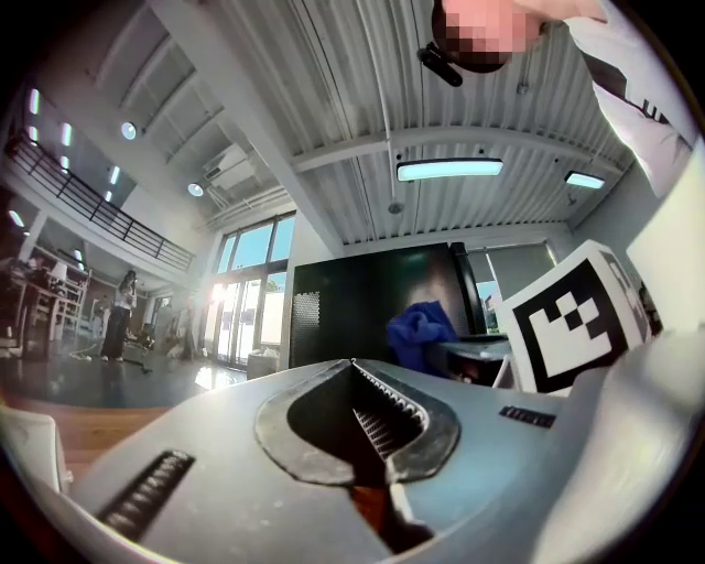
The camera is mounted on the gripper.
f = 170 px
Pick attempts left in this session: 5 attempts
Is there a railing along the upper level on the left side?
Yes, a dark railing runs along the upper level on the left.
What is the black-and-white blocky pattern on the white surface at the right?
A square fiducial marker
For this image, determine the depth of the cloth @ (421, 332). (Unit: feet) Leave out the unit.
0.6
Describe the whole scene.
A wide fisheye view shows a gripper in a large, bright indoor space with a ribbed ceiling and tall glass doors. A large dark panel stands beyond the gripper, with crumpled blue material near it. One person leans in at the top right, and another stands in the distance on the left.
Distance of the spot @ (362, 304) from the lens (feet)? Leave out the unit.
1.0
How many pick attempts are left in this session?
5 attempts
